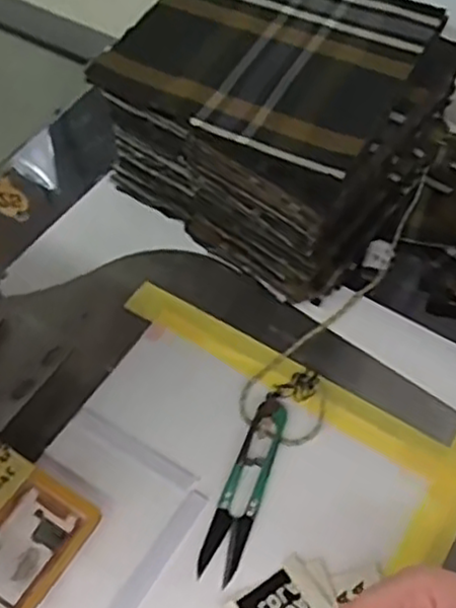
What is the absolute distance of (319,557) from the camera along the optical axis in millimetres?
384

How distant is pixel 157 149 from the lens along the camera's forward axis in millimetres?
464

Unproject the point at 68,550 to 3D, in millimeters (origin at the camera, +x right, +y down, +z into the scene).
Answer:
(-83, 128, 375)

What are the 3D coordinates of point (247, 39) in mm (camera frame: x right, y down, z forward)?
(12, -161, 447)

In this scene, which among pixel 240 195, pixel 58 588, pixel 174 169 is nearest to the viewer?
pixel 58 588

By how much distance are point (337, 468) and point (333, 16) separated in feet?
0.884

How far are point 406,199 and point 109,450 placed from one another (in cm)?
26.4

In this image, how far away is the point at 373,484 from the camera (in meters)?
0.404

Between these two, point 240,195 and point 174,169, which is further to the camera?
point 174,169

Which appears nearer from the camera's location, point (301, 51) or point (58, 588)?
point (58, 588)

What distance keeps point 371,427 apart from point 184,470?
11.2cm

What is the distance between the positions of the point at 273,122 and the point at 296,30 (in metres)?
0.077

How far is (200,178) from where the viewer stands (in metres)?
0.445

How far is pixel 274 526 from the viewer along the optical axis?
15.48 inches

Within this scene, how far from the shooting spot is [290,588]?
373 millimetres

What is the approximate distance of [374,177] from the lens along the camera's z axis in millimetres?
427

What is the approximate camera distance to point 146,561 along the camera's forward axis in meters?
0.389

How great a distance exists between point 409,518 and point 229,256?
0.197m

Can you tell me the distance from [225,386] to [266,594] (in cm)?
12.4

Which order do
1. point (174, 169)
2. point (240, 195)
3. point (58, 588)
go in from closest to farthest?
point (58, 588) < point (240, 195) < point (174, 169)

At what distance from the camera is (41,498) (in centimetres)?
39.1

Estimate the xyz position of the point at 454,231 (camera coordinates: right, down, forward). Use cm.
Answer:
(15.3, -4.9, 48.8)

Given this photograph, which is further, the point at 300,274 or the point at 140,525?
the point at 300,274
